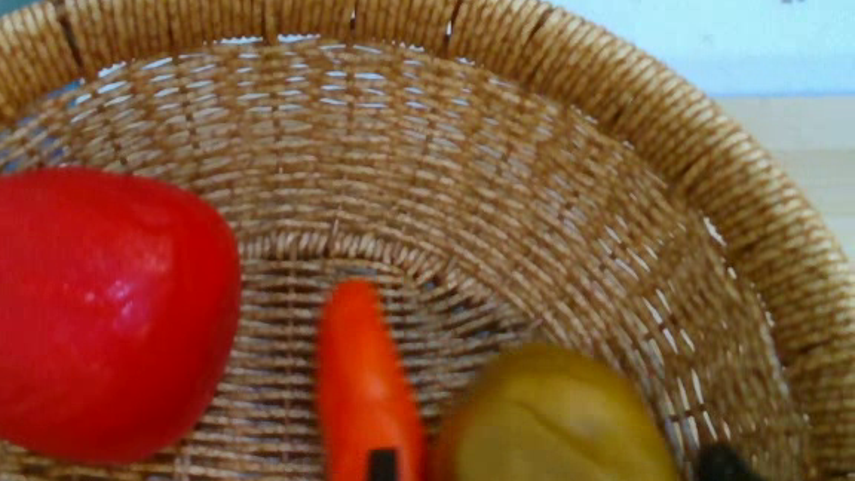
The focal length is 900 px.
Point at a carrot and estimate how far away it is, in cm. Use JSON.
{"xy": [362, 391], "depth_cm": 23.6}
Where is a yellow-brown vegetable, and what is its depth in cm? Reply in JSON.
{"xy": [558, 480], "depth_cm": 18.2}
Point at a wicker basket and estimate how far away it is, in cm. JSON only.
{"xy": [738, 198], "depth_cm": 20.7}
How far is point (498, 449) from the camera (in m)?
0.20
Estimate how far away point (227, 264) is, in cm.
22.8
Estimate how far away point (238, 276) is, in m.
0.24
